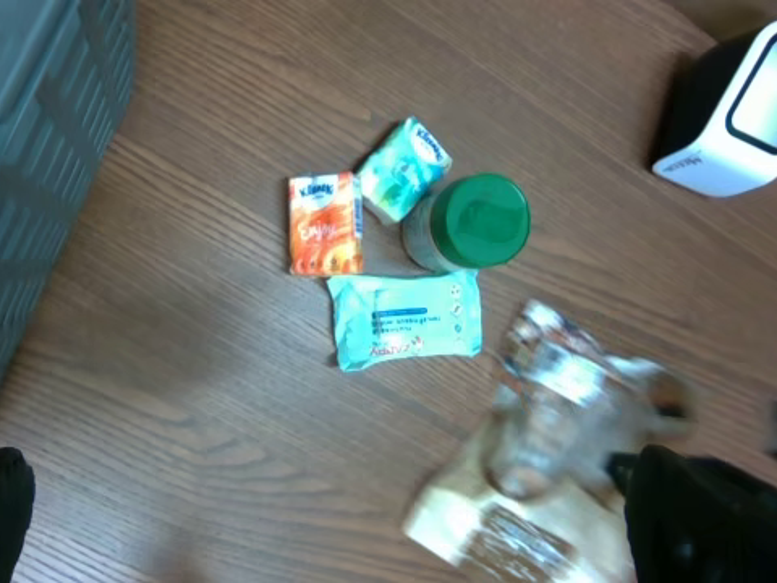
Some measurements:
> What's the distance from the claw tips to the green-lidded container at (x=467, y=225)? (Unit: millimeters) A rough figure will do. Tell me briefly.
The gap is 277 mm.
> whats the distance gripper tips -> the packet at (x=405, y=318)
(Unit: millimeters) A rough figure will do. Tell me briefly.
Distance is 340 mm.
